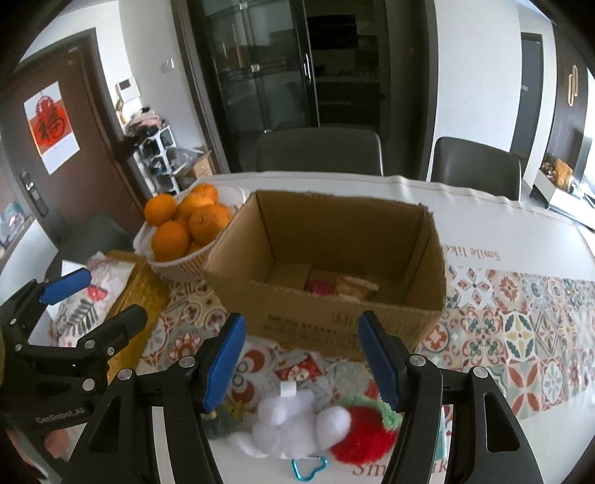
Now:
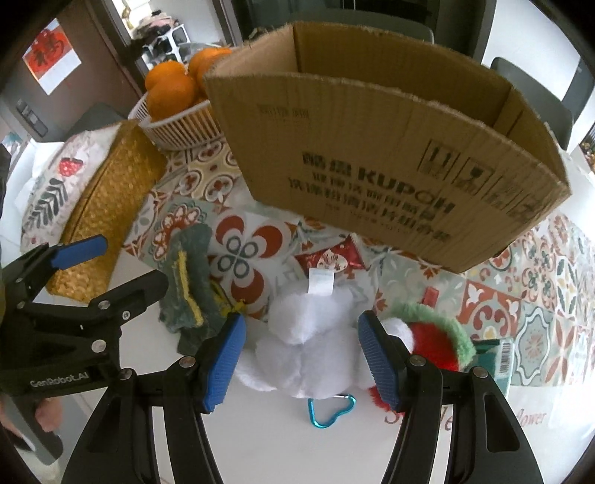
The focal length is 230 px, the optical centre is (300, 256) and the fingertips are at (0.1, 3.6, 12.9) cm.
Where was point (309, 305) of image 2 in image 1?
[281, 403]
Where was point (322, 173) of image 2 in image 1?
[281, 324]
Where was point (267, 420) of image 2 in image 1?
[264, 478]
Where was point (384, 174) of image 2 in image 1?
[317, 325]
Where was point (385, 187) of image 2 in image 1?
[320, 330]
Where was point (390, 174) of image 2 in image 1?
[319, 325]
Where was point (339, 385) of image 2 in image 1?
[307, 449]
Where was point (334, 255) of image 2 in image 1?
[299, 369]
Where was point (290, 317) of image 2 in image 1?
[271, 409]
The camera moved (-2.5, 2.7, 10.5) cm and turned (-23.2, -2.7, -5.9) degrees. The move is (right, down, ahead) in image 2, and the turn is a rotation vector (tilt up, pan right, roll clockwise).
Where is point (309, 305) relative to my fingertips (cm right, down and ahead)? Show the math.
Same point in image 1: (281, 403)
Lens distortion: too large to triangulate
Estimated depth ≈ 14.0 cm
Right of the camera = (x - centre x) * depth / focal length = (309 - 300) * 14.0 / 230 = 0.5 cm
Down from the camera = (y - centre y) * depth / focal length = (305 - 256) * 14.0 / 230 = 3.0 cm
From the fingertips = (right, down, depth) - fingertips = (0.5, 3.0, 14.0) - (0.1, 3.6, 12.9) = (0.4, -0.6, 1.1) cm
Would the fingertips close on that exact spot? maybe
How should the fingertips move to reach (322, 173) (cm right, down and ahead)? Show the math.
Same point in image 1: (281, 324)
Lens distortion: too large to triangulate
Estimated depth ≈ 14.9 cm
Right of the camera ≈ 1.5 cm
Down from the camera ≈ -5.7 cm
From the fingertips = (right, down, depth) - fingertips = (1.5, -5.7, 14.9) - (0.1, 3.6, 12.9) = (1.4, -9.3, 2.0) cm
Would the fingertips close on that exact spot? no
